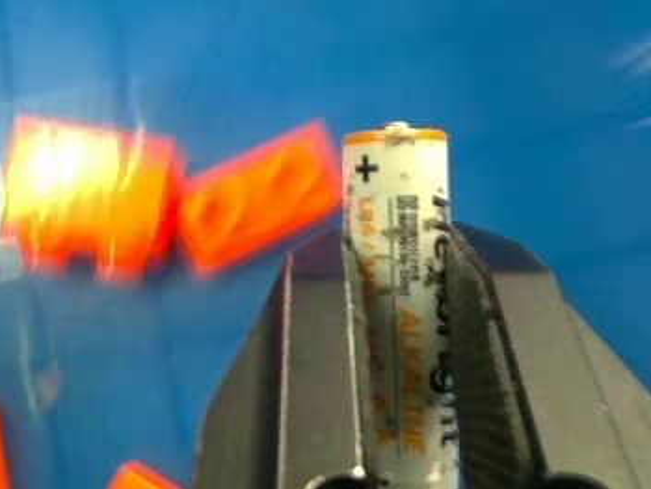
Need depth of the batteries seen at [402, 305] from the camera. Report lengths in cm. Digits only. 9.5
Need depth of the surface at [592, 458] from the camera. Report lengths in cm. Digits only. 6.3
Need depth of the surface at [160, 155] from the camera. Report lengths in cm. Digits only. 15.1
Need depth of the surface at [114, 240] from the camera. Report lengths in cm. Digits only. 14.4
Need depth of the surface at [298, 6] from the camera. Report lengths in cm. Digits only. 16.3
